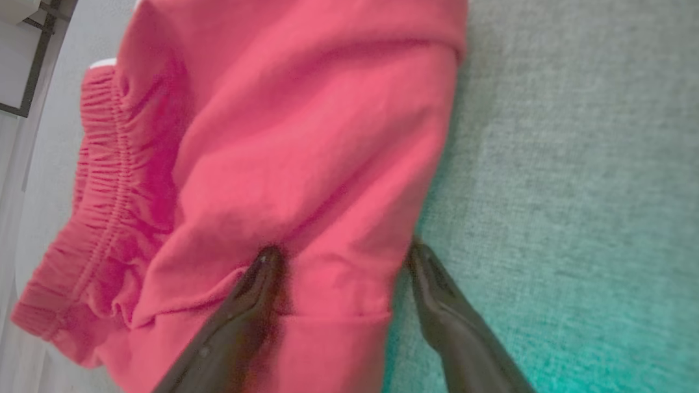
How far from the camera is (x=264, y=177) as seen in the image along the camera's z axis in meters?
0.096

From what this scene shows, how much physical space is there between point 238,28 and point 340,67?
0.117 feet

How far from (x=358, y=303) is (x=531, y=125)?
67mm

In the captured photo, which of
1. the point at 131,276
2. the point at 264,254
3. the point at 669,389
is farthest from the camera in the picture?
the point at 131,276

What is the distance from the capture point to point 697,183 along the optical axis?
69mm

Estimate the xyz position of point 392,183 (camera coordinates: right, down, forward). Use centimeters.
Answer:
(1.1, -0.3, 8.8)

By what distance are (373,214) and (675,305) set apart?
70 millimetres

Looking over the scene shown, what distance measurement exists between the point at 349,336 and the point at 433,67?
75 mm

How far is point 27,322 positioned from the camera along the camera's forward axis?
12.0 cm

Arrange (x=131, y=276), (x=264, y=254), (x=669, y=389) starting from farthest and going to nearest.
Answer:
(x=131, y=276), (x=264, y=254), (x=669, y=389)

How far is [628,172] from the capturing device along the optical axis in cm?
7.5

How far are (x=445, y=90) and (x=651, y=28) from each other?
49 mm

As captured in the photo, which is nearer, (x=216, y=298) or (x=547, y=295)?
(x=547, y=295)

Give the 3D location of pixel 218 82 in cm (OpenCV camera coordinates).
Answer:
(-4.4, -3.8, 11.0)

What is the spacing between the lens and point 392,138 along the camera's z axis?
3.46 inches

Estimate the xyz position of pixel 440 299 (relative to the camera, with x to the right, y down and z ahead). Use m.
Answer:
(0.023, 0.026, 0.080)

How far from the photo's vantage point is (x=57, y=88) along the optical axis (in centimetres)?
33.7

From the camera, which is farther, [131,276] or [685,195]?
[131,276]

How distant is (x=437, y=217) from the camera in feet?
0.315

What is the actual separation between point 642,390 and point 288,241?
0.095 m

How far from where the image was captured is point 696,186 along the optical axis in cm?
6.9

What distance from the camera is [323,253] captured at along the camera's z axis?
91mm
